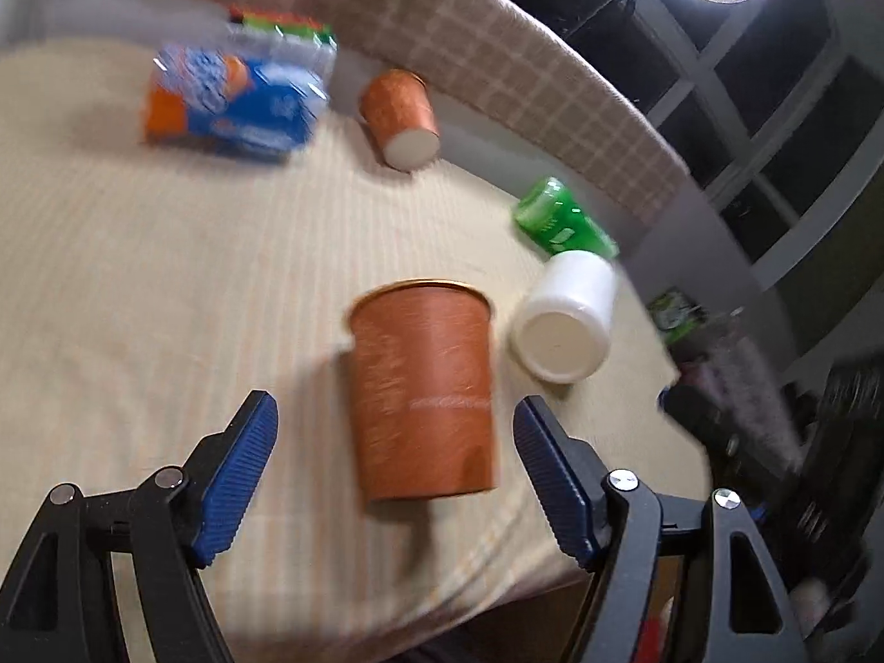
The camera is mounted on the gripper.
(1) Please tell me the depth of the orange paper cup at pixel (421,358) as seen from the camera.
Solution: ~153 millimeters.
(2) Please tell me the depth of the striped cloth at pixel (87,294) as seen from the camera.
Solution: ~145 millimeters.
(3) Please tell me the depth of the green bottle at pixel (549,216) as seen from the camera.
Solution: ~389 millimeters.
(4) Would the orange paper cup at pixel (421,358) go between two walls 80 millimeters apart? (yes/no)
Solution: Yes.
